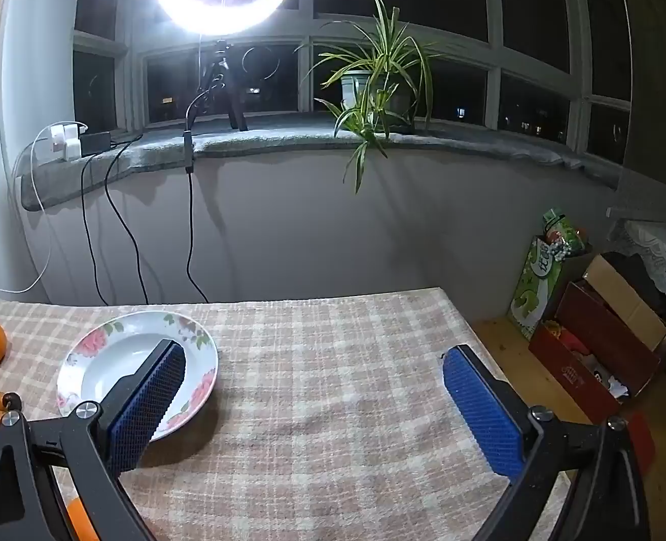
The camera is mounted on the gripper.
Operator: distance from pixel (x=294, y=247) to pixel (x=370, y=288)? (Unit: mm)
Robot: 185mm
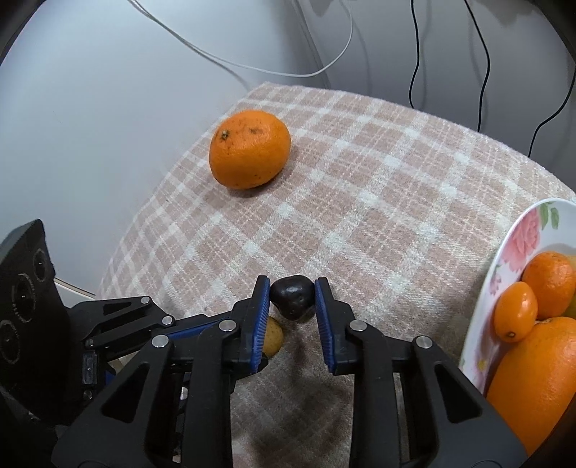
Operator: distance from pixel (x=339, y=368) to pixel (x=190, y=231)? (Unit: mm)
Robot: 182mm
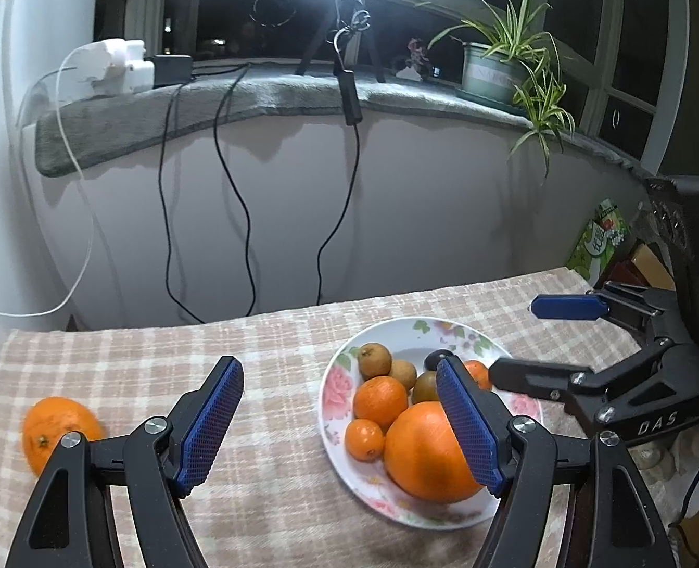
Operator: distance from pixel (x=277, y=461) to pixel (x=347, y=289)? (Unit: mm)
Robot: 392mm
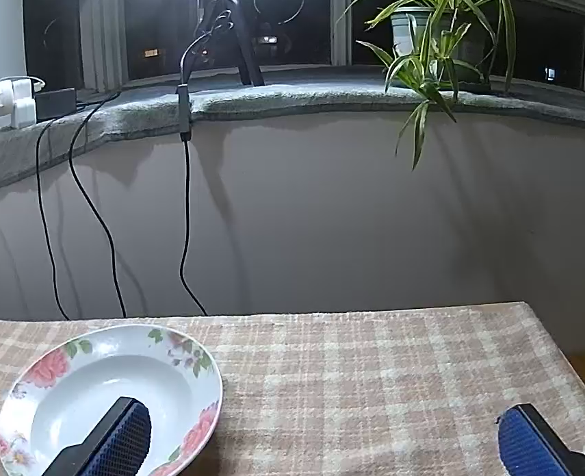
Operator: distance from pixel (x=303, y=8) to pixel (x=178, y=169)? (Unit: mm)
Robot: 859mm
